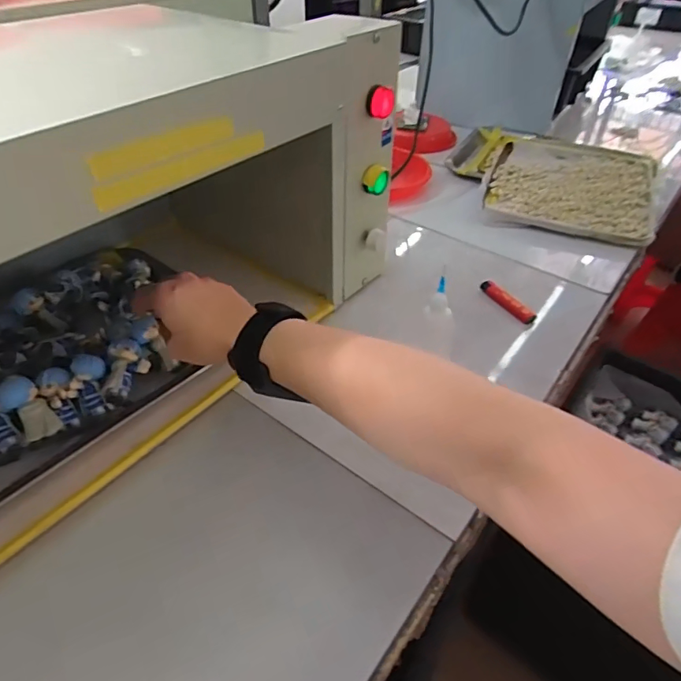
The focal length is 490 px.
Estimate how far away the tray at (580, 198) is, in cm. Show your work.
Edges: (486, 174), (654, 206)
Actual size ≈ 28.3 cm
Size in pixels = √((654 - 486)² + (206 - 174)²) = 171 px
Distance from the camera = focal length × actual size / size in pixels = 490 × 28.3 / 171 = 81.1 cm
